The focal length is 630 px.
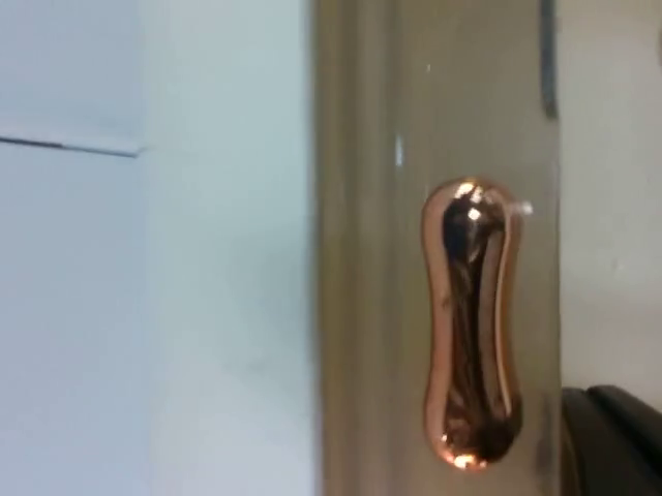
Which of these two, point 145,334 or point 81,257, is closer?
point 81,257

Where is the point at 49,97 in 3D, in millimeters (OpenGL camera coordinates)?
(-171, 97, -384)

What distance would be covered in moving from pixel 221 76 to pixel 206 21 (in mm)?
40

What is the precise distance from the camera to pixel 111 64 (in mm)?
411

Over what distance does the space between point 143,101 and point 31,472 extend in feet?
0.86

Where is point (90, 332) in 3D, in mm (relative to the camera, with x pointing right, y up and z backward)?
(-170, -51, -445)

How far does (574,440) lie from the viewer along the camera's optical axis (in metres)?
0.13

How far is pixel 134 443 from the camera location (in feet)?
1.65

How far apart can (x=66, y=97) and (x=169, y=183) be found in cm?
10.0

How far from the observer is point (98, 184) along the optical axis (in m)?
0.42

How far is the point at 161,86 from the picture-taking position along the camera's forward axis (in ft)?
1.46

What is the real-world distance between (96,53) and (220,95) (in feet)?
0.31

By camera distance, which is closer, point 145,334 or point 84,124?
point 84,124

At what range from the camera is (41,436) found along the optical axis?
1.424 feet

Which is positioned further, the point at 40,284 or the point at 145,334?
the point at 145,334

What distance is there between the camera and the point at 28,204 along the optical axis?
0.39 meters

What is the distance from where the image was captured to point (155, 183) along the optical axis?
1.524 ft
